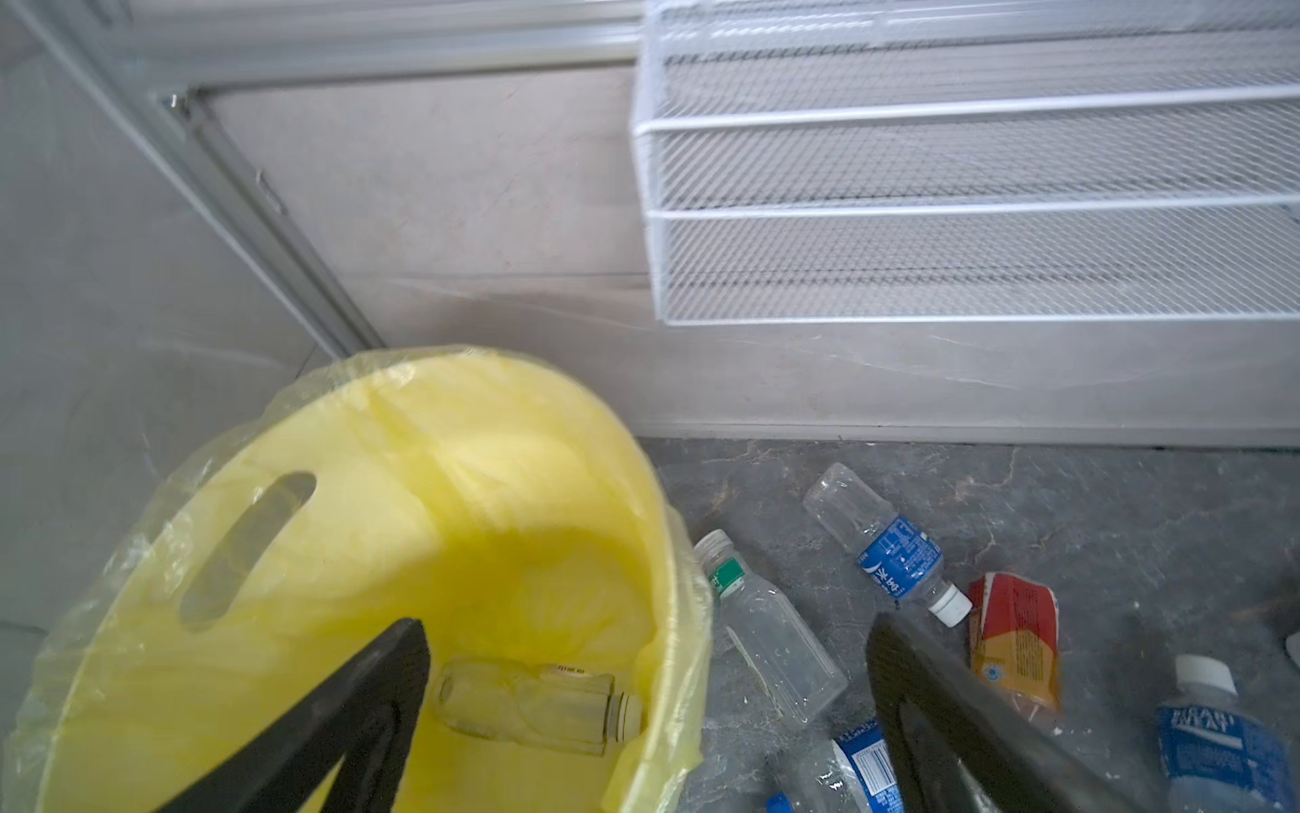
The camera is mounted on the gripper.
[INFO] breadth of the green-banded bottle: 6.1 cm
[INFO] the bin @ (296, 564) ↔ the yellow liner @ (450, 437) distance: 11.5 cm
